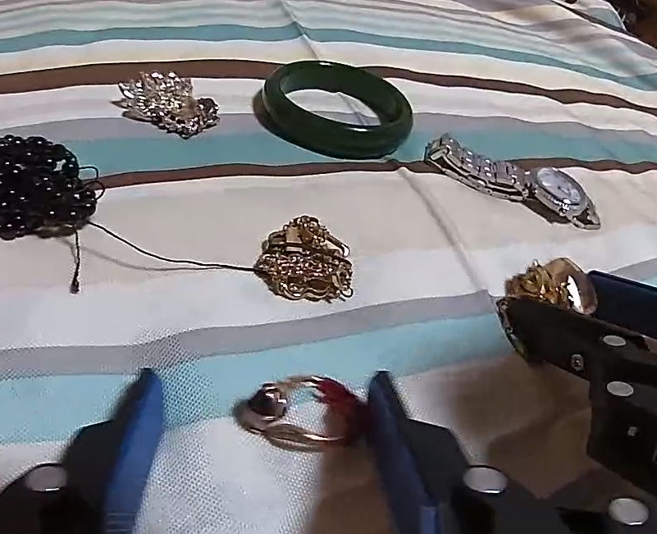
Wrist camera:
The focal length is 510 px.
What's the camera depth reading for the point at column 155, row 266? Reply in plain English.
The point at column 155, row 266 sits about 0.14 m away.
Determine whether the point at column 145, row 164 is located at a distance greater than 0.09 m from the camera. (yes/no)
Yes.
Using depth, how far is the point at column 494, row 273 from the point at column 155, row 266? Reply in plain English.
Close to 0.12 m.
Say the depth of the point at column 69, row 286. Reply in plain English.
0.13 m, roughly.
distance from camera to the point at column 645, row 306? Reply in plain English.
The camera is 0.15 m from the point at column 645, row 306.
